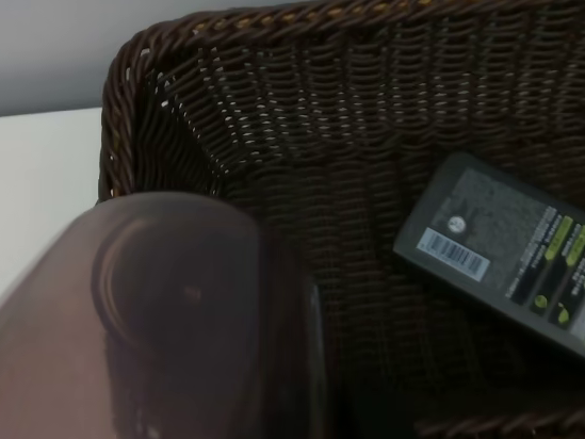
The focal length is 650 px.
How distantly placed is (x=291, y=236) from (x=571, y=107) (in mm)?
180

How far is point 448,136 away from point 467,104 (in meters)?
0.02

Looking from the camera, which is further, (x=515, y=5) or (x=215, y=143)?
(x=215, y=143)

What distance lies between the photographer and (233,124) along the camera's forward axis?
1.263 feet

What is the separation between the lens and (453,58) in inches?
13.74

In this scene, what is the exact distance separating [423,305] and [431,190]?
6.5cm

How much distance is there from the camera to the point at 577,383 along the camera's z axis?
333 mm

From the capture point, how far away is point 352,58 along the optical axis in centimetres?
34.6

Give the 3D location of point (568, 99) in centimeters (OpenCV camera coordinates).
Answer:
(16.0, -6.9, 37.7)

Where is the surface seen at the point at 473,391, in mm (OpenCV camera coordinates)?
(95, 91, 341)

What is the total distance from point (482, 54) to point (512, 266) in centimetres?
11.4

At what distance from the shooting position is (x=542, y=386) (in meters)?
0.34

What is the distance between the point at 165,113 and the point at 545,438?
24.2 cm

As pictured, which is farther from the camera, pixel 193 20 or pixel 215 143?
pixel 215 143

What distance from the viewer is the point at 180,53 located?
1.104ft

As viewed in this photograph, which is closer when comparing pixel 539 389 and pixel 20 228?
pixel 539 389

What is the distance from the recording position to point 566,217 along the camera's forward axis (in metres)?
0.34

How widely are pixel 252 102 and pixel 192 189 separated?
63mm

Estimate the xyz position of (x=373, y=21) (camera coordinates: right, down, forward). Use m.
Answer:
(0.040, -0.098, 0.324)

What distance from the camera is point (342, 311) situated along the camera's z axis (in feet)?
1.21

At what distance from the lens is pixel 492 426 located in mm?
249
